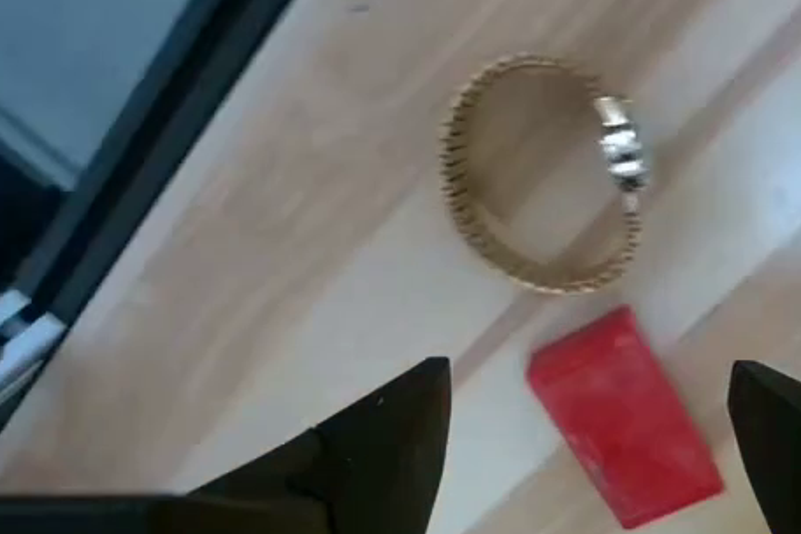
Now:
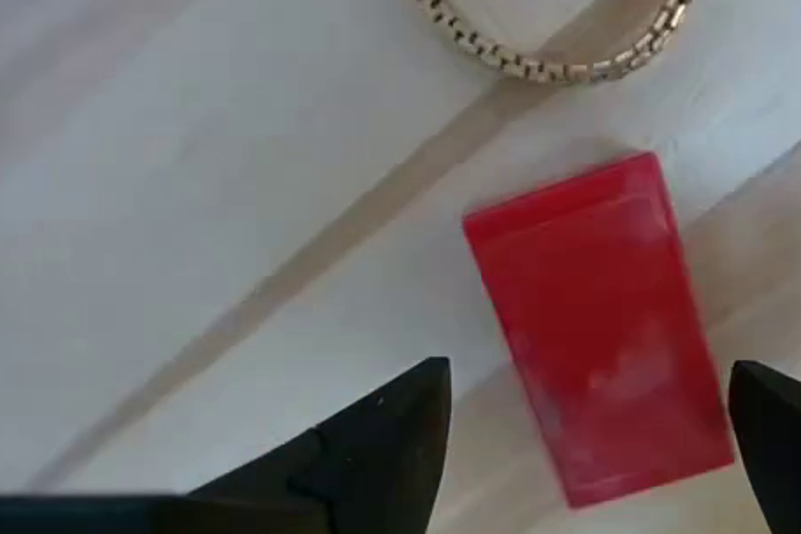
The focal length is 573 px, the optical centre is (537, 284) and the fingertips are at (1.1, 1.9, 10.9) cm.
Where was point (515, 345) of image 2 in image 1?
[569, 439]
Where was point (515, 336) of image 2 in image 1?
[568, 433]
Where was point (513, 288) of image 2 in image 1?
[559, 410]
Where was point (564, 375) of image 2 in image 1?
[600, 457]
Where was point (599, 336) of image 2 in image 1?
[616, 432]
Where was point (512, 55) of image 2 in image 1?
[531, 283]
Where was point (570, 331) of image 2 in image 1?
[598, 431]
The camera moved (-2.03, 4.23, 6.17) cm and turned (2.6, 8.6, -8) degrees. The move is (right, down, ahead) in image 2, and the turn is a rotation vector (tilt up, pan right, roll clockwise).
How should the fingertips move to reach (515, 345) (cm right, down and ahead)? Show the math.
In image 1: (569, 439)
Lens distortion: small
Corrected for the turn = (569, 439) rotated by (-2.6, -8.6, 8) degrees = (459, 465)
Parallax in y = 465 − 345 = 120 px
Pixels from centre = 465 − 284 = 181 px
Depth = (focal length × move down − pixels from centre × move ahead) ÷ parallax = (573 × 4.23 − 181 × 6.17) ÷ 120 = (2423.79 − 1116.77) ÷ 120 = 1307.02 ÷ 120 = 10.9 cm
Right of the camera = (x − centre x) × depth ÷ focal length = (515 − 537) × 10.9 ÷ 573 = -0.4 cm
Down from the camera = (y − centre y) × depth ÷ focal length = (345 − 284) × 10.9 ÷ 573 = 1.2 cm
Offset = (right, down, depth) − fingertips = (-0.4, 1.2, 10.9) − (1.1, 1.9, 10.9) = (-1.5, -0.7, 0.0) cm
If I closed now, would that point be between the fingertips? yes
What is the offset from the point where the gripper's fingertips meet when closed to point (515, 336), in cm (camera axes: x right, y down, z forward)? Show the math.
In image 1: (568, 433)
Lens distortion: small
Corrected for the turn = (568, 433) rotated by (-2.6, -8.6, 8) degrees = (459, 459)
Parallax in y = 459 − 336 = 123 px
Pixels from centre = 459 − 284 = 175 px
Depth = (focal length × move down − pixels from centre × move ahead) ÷ parallax = (573 × 4.23 − 175 × 6.17) ÷ 123 = (2423.79 − 1079.75) ÷ 123 = 1344.04 ÷ 123 = 10.9 cm
Right of the camera = (x − centre x) × depth ÷ focal length = (515 − 537) × 10.9 ÷ 573 = -0.4 cm
Down from the camera = (y − centre y) × depth ÷ focal length = (336 − 284) × 10.9 ÷ 573 = 1.0 cm
Offset = (right, down, depth) − fingertips = (-0.4, 1.0, 10.9) − (1.1, 1.9, 10.9) = (-1.5, -0.9, 0.0) cm
If I closed now, would that point be between the fingertips? yes
